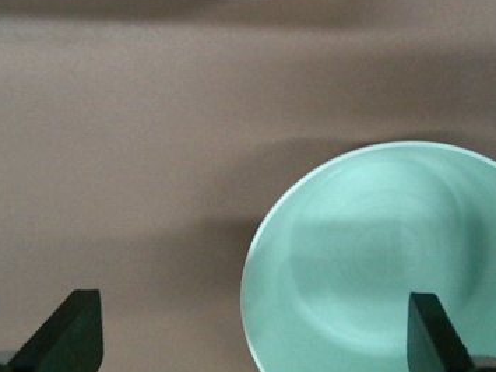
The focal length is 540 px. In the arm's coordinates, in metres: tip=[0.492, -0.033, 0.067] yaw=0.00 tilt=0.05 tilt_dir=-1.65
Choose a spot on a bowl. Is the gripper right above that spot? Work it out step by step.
Bowl: pixel (396, 244)
Where the gripper would land: (261, 266)
Offset right in the image ≈ 0.057 m
Offset up in the image ≈ -0.001 m
Image right, in the arm's axes = (cos(yaw), sin(yaw)) = (cos(0.00), sin(0.00)) = (1.000, 0.000)
Image up, in the arm's axes = (-sin(yaw), cos(yaw)) = (0.000, 1.000)
Move = offset right × image right + offset up × image up = 0.057 × (1.000, 0.000) + (-0.001) × (0.000, 1.000) = (0.057, -0.001) m
New position = tip + move = (0.492, -0.033) + (0.057, -0.001) = (0.549, -0.034) m
Distance to move = √(0.057² + (-0.001)²) = 0.057 m
Lined up (within 0.02 m)? 0.057 ≥ 0.02, so no
